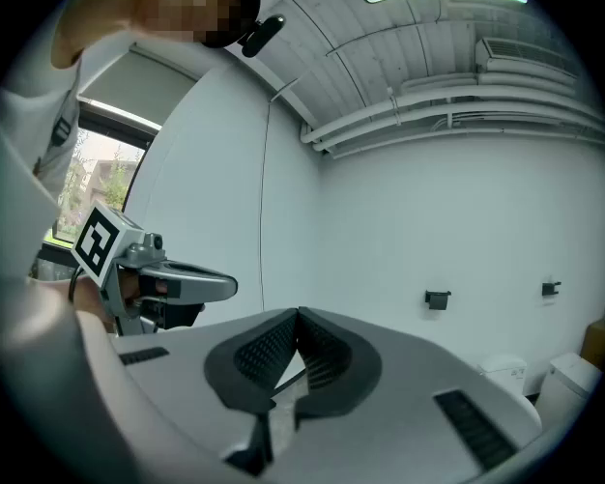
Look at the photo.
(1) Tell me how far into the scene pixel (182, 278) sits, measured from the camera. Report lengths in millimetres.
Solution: 117 mm
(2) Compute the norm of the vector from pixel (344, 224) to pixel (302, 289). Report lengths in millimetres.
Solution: 769 mm
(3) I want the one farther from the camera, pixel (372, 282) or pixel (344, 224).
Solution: Pixel (344, 224)
